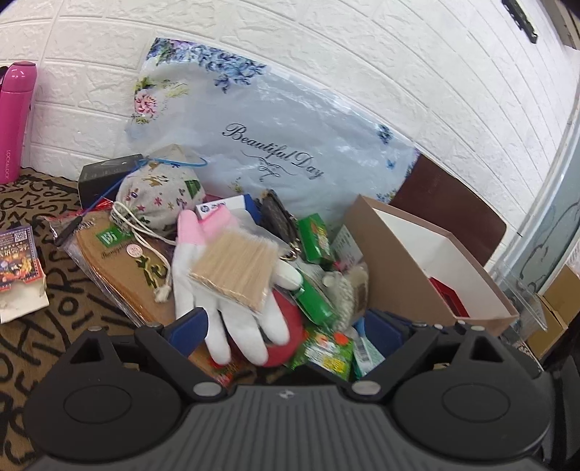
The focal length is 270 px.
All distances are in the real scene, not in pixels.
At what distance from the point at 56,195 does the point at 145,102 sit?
0.19m

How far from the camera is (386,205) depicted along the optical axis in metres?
0.45

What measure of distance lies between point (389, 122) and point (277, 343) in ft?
1.35

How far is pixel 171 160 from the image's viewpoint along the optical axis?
11.40 inches

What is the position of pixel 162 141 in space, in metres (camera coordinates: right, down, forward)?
(-0.185, -0.156, 0.353)

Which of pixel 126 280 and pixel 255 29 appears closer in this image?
pixel 126 280

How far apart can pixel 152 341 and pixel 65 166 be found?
44.6cm

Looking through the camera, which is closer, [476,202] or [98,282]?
[98,282]

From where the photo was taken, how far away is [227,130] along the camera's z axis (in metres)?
0.36

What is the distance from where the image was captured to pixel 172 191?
264 mm

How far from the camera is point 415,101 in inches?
15.96

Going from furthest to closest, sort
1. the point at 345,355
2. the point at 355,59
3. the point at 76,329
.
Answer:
the point at 355,59, the point at 345,355, the point at 76,329

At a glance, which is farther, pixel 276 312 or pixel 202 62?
pixel 202 62

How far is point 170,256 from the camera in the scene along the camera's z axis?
254 mm

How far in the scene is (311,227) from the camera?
0.36m

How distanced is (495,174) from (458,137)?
0.693ft

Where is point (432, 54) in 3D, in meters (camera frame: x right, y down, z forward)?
(0.274, -0.355, 0.351)

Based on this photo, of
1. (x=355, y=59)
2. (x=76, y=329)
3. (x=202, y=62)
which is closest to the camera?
(x=76, y=329)

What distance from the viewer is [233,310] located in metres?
0.22

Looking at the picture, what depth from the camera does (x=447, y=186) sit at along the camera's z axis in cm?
48.9

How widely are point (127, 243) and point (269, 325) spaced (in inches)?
6.14

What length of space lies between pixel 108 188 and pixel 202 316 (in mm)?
248

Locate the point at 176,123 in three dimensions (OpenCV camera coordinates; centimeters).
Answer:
(-15.9, -17.8, 34.2)
